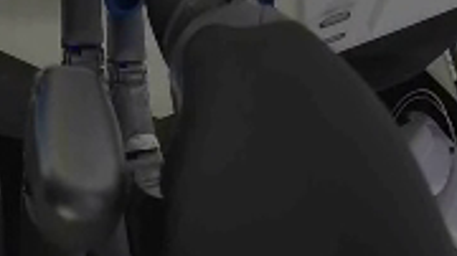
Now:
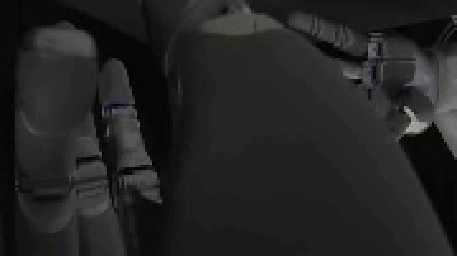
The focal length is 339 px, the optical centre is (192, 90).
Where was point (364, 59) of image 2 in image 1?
hidden
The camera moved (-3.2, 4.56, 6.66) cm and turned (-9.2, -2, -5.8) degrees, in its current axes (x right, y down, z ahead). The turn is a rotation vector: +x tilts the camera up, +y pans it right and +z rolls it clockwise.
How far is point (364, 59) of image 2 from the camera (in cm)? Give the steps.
Same point in image 1: hidden, so can't triangulate
Depth by eye ≈ 34.5 cm
